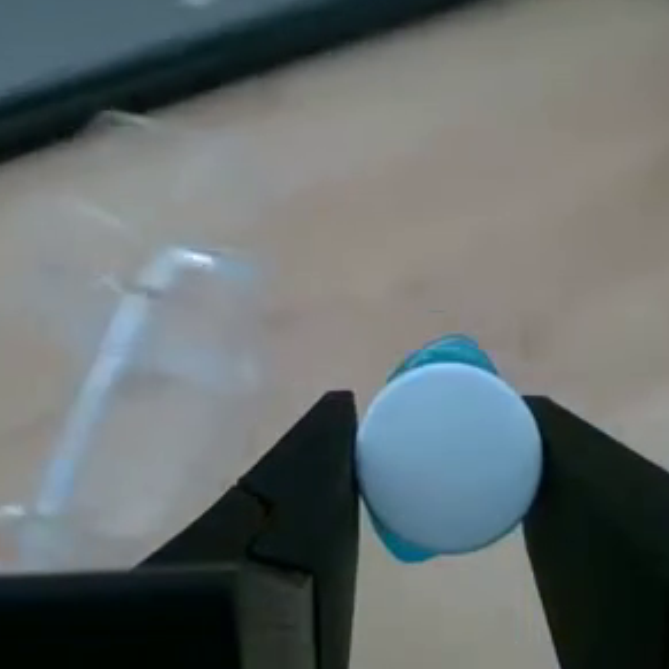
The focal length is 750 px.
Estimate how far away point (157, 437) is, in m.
0.274
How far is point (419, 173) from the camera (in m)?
0.329
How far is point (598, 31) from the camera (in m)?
0.369
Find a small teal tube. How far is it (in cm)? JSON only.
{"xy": [442, 463], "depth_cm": 8.8}
